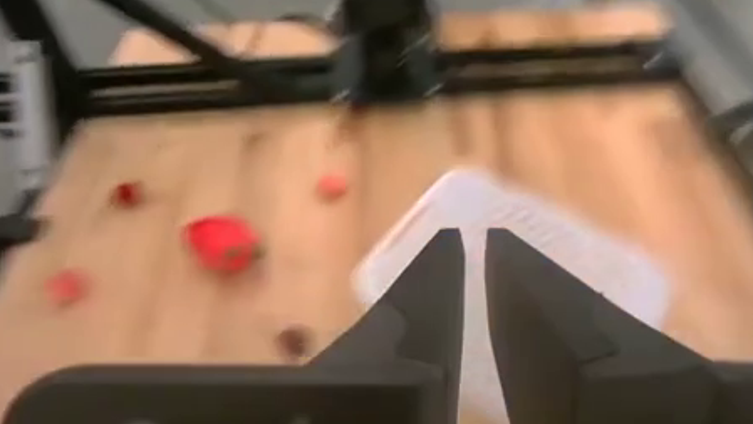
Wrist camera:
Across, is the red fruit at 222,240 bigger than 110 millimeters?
no
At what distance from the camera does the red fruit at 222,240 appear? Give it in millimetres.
466 millimeters
